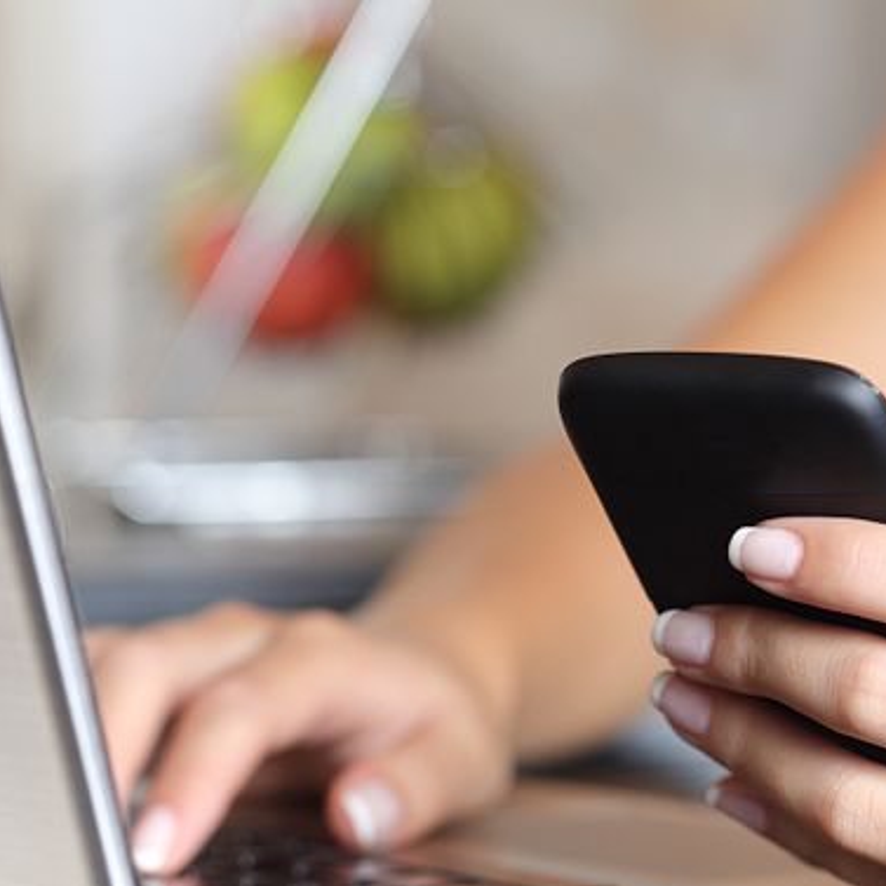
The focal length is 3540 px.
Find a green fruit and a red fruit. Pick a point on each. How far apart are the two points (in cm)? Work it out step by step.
Green fruit: at (280, 113), depth ≈ 159.7 cm
Red fruit: at (297, 285), depth ≈ 157.4 cm
Gap across the image ≈ 8.0 cm
Depth gap = 159.7 - 157.4 = 2.3 cm
Distance = sqrt(gap across the image^2 + depth gap^2) = sqrt(8.0^2 + 2.3^2) = 8.3 cm
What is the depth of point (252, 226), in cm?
154.0
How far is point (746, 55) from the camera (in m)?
1.53
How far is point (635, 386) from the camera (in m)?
0.54
